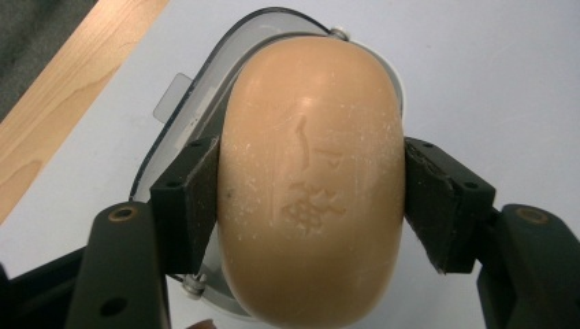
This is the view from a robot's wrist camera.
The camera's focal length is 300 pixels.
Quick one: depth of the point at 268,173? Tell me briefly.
The depth of the point at 268,173 is 3.2in.
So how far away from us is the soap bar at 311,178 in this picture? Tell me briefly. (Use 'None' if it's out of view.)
The camera sees the soap bar at 311,178 at a depth of 3.2in.
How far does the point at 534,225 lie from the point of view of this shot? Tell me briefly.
The z-distance from the camera to the point at 534,225 is 2.6in.
